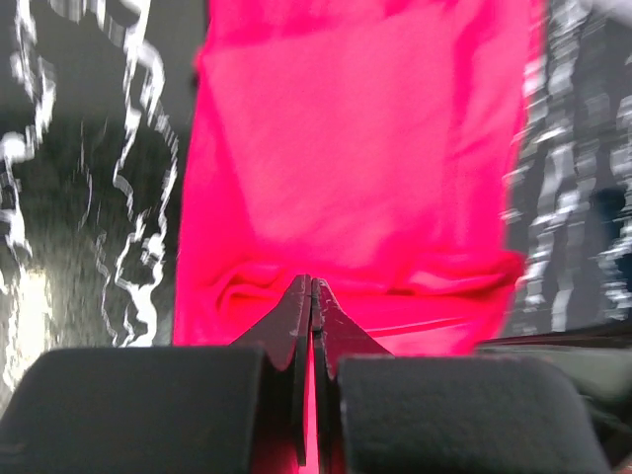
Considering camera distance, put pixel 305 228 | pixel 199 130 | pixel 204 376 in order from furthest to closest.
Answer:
pixel 305 228
pixel 199 130
pixel 204 376

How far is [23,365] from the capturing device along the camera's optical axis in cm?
19.7

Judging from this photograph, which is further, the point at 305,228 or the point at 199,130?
the point at 305,228

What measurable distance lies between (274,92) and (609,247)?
366 millimetres

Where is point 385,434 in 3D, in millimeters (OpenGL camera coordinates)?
(5, -15, -30)

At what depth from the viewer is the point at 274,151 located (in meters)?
0.231

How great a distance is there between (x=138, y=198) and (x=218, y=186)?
0.145ft

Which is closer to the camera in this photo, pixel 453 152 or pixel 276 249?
pixel 276 249

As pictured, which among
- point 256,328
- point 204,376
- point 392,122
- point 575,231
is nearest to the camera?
point 204,376

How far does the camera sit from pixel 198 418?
0.030 meters

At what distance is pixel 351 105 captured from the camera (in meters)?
0.249

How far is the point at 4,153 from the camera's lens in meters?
0.188

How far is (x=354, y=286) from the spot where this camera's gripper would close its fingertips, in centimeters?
9.8

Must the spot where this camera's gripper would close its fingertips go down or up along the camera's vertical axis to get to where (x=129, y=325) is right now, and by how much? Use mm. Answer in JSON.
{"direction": "down", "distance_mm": 28}

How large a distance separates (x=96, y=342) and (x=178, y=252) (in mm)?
65

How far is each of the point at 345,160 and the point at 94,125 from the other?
0.145 metres

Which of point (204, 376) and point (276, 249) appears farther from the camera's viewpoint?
point (276, 249)

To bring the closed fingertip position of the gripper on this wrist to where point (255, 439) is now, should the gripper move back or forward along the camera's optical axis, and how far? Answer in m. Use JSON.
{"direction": "back", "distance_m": 0.114}

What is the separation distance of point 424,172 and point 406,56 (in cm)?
8.0

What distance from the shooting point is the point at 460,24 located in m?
0.277

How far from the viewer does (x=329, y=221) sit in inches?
9.66

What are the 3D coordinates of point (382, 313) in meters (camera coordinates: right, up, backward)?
(0.041, -0.046, -0.242)

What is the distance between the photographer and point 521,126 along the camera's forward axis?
322 millimetres

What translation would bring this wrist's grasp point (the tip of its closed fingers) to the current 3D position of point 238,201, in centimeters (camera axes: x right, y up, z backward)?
(-4.4, 4.2, -7.7)

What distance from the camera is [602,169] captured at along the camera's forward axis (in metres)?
0.368

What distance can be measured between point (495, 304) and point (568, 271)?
14.1 centimetres

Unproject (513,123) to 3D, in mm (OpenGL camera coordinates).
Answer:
(152, 90, -295)
